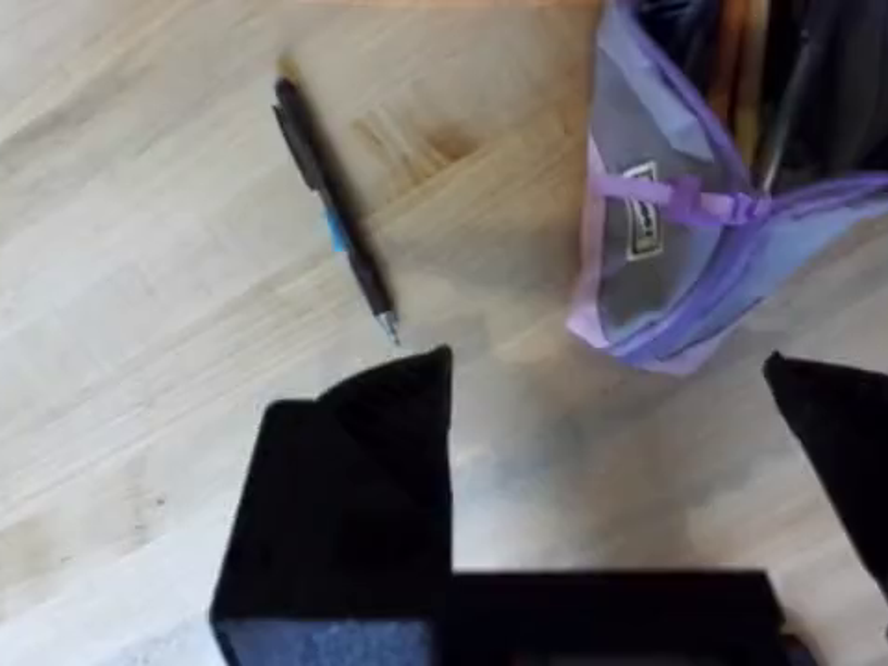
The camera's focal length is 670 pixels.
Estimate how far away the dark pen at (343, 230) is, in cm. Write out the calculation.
Actual span ≈ 14.6 cm
Endpoints: (279, 81), (392, 343)
Span in the image = √((392 - 279)² + (343 - 81)²) = 285 px
Depth = focal length × actual span / span in the image = 670 × 14.6 / 285 = 34.3 cm
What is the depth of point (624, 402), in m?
0.35
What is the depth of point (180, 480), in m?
0.37
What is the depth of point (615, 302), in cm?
29.8
